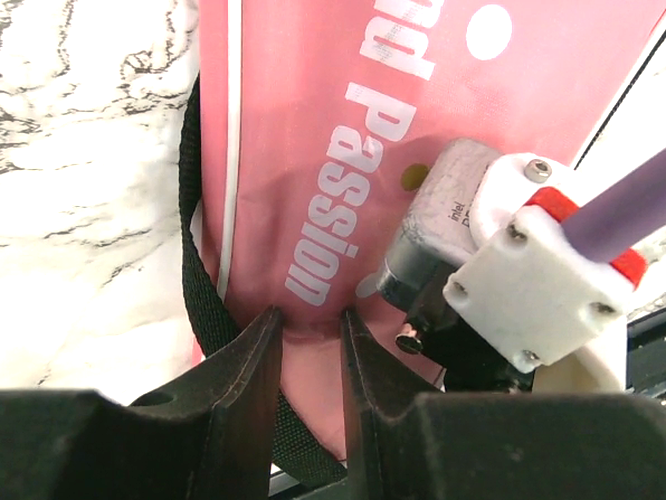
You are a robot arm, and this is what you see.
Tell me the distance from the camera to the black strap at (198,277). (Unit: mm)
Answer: 139 mm
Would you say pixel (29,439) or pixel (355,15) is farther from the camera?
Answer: pixel (355,15)
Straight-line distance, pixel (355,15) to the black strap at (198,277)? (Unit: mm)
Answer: 88 mm
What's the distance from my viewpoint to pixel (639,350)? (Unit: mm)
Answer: 298 mm
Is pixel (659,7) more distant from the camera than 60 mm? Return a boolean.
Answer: true
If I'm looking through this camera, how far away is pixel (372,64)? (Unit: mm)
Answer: 109 mm
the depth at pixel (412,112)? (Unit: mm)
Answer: 114 mm
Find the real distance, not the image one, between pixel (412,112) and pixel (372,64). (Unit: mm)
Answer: 16 mm
